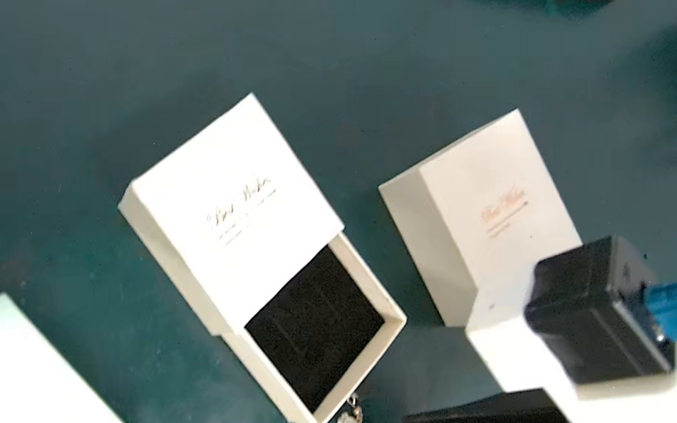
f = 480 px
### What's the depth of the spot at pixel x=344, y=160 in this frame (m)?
0.305 m

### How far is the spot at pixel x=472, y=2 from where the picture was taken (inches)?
15.6 in

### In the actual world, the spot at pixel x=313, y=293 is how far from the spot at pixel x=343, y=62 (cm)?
14.4 cm

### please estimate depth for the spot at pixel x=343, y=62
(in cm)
32.1 cm

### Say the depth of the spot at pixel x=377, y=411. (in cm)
27.7 cm

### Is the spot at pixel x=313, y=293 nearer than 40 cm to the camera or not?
yep

